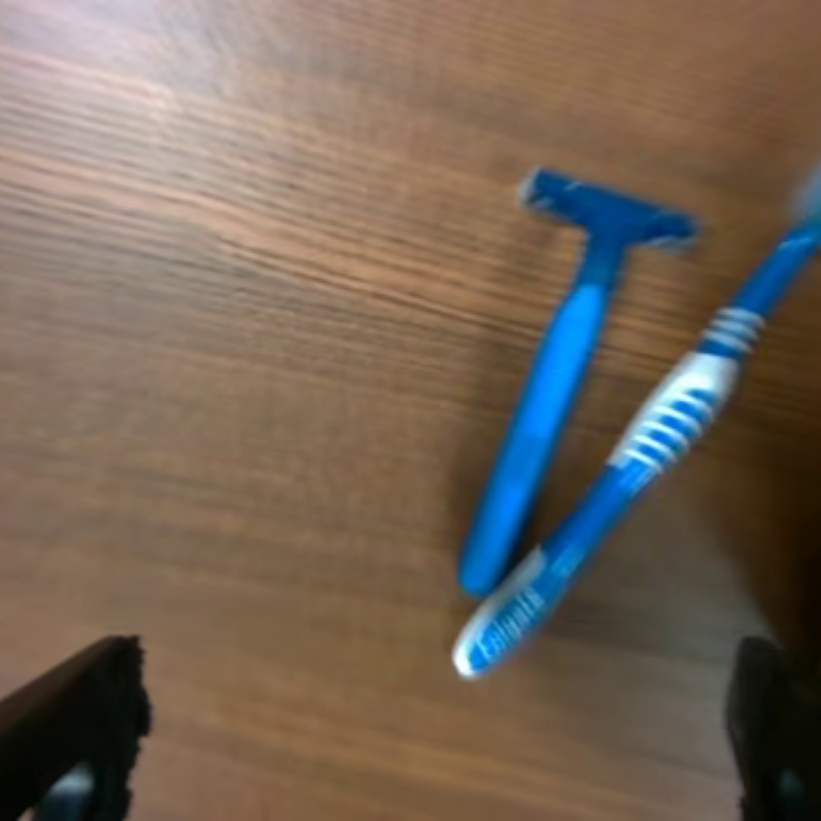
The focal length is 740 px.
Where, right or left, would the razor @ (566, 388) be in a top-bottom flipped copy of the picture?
Right.

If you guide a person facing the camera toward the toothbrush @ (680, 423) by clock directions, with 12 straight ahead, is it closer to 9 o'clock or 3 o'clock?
9 o'clock.

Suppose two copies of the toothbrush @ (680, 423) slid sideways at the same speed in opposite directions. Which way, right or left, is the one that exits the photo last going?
Left.

